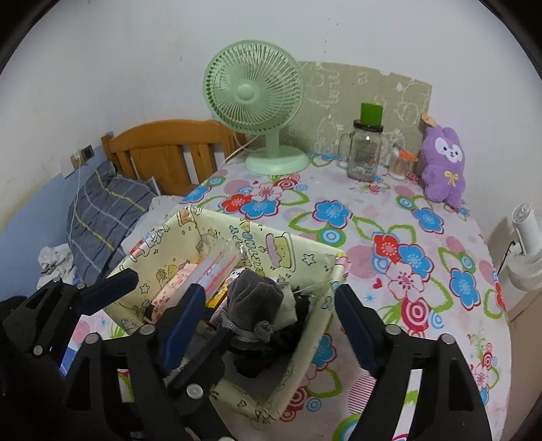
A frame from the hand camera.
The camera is 9in above the table.
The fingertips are 5in off the table.
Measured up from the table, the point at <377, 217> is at 0in.
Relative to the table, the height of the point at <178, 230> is 3in.
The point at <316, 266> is 3in above the table.
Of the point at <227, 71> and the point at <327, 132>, the point at <227, 71> is higher.
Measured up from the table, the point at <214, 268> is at 3in.
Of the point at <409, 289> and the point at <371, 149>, the point at <371, 149> is higher.
